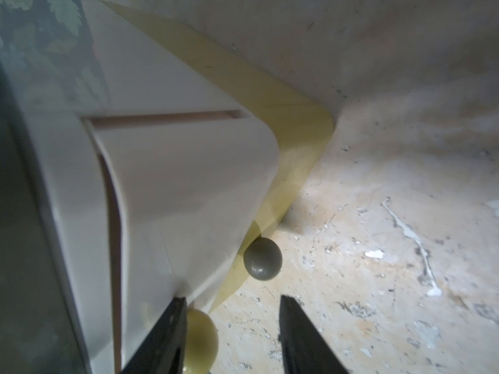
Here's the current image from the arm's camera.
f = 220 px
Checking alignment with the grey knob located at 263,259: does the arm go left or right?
Right

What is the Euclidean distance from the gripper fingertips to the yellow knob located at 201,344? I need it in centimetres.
2 centimetres

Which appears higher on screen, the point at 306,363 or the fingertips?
The fingertips

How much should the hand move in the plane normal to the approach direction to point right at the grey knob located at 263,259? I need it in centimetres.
Right: 2 centimetres and down: 2 centimetres

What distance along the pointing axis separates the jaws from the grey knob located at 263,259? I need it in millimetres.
52 millimetres

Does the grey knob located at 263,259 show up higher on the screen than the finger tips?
Yes

